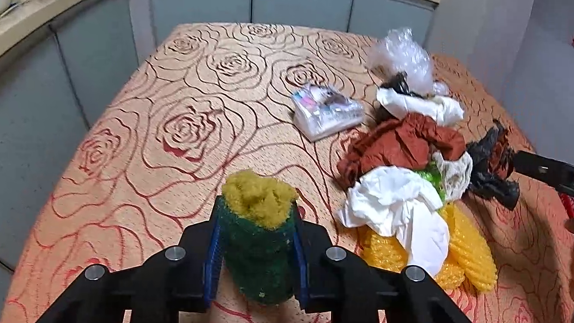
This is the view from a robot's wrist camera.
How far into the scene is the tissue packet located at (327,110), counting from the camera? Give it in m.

0.250

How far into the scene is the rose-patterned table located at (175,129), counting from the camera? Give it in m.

0.258

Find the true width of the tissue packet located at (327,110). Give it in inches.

2.4

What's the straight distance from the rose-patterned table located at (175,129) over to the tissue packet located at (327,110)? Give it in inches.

5.9

